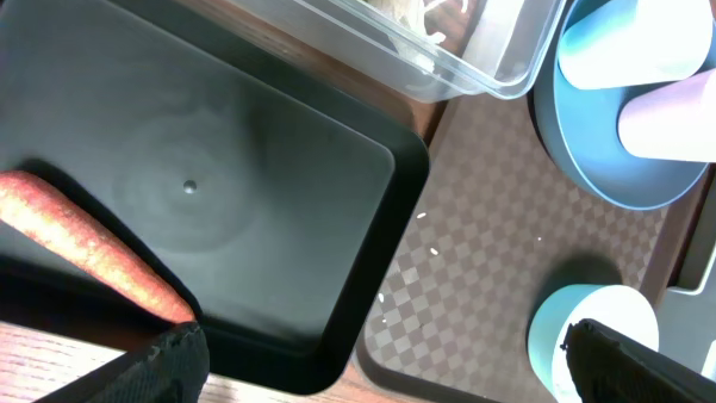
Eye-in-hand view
Q: Am I to the right of the black tray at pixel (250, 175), meaning I should slide left? Answer in JSON.
A: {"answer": true}
Q: The black tray: still ahead of the fingertips after they advance 32 centimetres in the direction they face? Answer in JSON.
A: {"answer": false}
